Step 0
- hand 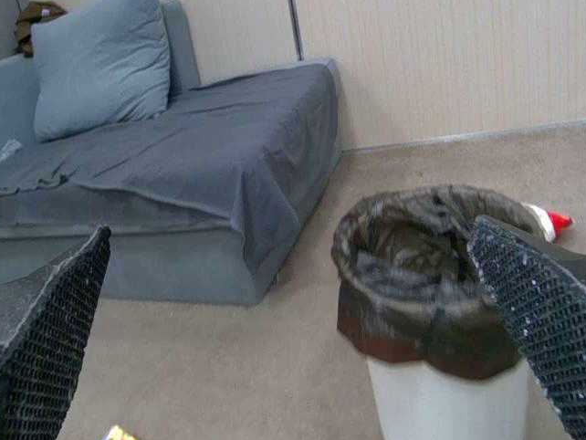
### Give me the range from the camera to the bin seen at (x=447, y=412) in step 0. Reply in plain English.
About 0.58 m from the camera.

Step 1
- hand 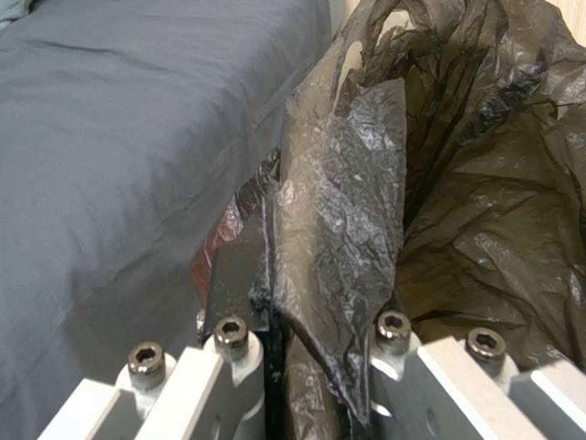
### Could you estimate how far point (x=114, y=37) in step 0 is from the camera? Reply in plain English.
It's 1.53 m away.

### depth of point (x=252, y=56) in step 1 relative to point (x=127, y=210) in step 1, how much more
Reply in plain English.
Roughly 0.18 m.

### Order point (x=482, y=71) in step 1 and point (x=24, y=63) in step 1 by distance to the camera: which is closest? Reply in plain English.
Point (x=482, y=71) in step 1 is closer.

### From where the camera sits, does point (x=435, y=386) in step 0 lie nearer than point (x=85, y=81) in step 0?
Yep.

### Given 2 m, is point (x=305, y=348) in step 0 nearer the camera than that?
Yep.

